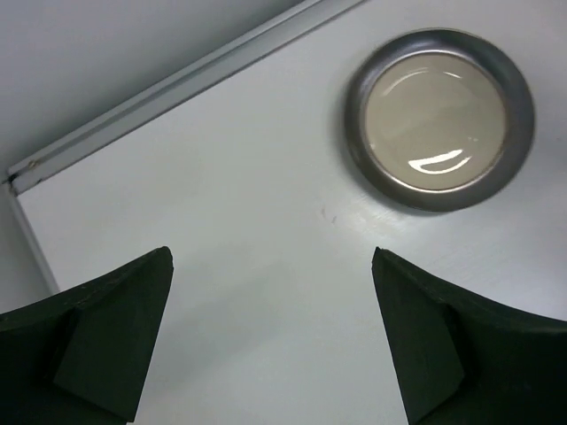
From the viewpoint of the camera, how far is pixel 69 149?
47.1cm

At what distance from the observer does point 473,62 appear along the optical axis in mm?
420

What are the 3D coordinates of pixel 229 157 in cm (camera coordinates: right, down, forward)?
(-7.4, -7.2, 44.7)

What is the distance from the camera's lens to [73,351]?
8.1cm

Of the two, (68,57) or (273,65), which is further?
(273,65)

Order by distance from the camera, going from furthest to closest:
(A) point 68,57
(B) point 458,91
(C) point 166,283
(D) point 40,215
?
(D) point 40,215 → (B) point 458,91 → (A) point 68,57 → (C) point 166,283

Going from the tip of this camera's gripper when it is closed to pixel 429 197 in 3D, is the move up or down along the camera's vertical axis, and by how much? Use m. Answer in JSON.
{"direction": "up", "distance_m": 0.036}

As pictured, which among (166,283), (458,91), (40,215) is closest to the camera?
(166,283)

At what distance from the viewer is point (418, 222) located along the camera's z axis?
0.426m

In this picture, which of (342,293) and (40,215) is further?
(40,215)

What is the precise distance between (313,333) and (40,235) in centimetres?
37.7

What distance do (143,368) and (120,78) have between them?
0.438m

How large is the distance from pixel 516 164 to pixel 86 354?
455 millimetres

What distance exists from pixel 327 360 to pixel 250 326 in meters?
0.103

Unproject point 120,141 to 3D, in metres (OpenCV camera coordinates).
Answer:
(-0.220, -0.095, 0.457)

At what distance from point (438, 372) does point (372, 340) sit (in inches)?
14.05

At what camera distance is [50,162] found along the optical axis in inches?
18.53

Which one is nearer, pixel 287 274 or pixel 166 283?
pixel 166 283

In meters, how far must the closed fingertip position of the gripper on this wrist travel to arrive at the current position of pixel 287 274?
0.287

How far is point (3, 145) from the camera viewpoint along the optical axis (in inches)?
17.99

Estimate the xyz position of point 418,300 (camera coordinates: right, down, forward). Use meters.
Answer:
(0.038, 0.025, 0.099)

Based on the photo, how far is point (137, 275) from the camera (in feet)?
0.381

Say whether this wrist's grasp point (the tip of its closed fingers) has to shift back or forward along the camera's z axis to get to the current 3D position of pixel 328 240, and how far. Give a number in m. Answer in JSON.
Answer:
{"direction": "forward", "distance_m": 0.282}

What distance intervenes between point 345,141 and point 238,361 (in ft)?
0.999

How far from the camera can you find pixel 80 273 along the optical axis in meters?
0.446

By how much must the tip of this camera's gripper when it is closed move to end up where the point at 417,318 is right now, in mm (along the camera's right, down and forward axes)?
(45, 12, -49)

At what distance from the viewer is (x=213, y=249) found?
1.437 feet
